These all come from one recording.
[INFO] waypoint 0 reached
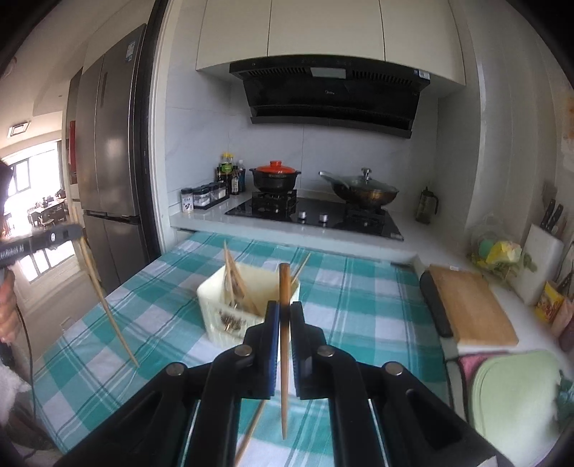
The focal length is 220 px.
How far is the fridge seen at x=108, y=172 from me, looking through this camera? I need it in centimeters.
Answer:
86.7 centimetres
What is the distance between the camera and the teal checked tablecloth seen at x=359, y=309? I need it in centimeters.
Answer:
51.5 centimetres
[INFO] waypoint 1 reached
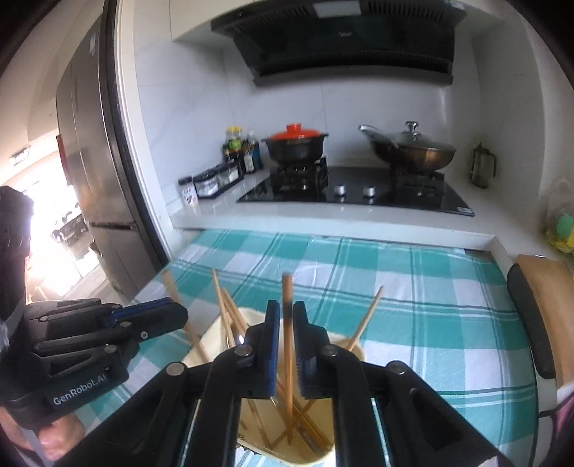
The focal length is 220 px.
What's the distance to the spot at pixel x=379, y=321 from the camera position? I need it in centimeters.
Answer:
33.1 centimetres
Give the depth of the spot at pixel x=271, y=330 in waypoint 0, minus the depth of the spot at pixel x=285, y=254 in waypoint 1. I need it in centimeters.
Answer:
-43.3 centimetres
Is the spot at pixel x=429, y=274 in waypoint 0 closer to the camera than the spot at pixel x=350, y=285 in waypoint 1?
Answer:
no
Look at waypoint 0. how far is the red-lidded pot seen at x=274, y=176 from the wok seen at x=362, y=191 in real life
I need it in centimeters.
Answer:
39.3 centimetres
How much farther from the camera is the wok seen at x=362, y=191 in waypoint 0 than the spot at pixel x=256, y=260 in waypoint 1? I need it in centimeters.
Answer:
29.5 centimetres
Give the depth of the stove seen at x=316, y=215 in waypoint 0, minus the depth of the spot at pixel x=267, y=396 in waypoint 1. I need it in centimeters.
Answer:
89.0 centimetres
